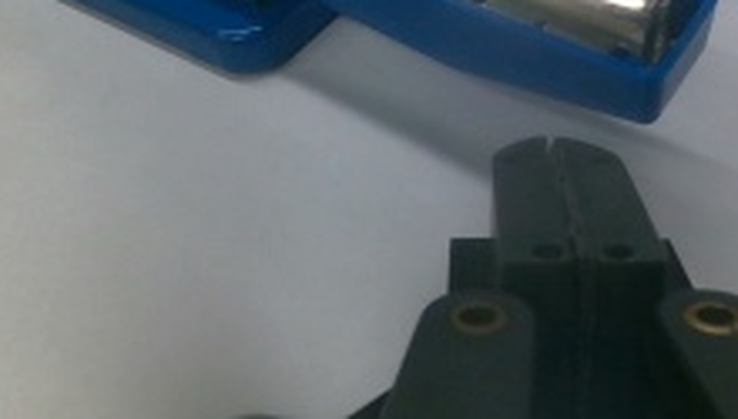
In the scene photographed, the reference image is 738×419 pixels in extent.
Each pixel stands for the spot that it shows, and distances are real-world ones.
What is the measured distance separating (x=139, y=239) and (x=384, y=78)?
58 mm

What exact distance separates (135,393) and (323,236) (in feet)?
0.13

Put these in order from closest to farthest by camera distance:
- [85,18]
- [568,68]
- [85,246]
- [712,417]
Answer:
1. [712,417]
2. [568,68]
3. [85,246]
4. [85,18]

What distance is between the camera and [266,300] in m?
0.13

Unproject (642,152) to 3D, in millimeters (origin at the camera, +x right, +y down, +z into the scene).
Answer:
(54, -11, 136)

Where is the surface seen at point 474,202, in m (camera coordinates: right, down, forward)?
(0.020, -0.001, 0.136)

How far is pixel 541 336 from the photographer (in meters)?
0.08

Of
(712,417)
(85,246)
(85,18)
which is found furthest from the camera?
(85,18)

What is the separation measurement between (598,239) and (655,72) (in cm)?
3.8

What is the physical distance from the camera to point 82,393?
12.9 cm

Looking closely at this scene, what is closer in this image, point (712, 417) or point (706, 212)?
point (712, 417)

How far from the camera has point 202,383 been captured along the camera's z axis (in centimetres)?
12.6

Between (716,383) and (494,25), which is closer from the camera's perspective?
(716,383)

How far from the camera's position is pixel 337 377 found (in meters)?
0.12

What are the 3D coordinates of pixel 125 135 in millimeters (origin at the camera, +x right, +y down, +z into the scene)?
(-49, -16, 160)

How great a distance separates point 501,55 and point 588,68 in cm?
1.7

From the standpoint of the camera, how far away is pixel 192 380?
0.416 feet

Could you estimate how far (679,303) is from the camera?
69mm

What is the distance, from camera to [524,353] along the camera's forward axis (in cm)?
6.4

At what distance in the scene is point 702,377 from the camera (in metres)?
0.06

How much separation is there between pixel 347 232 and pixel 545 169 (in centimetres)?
5.1
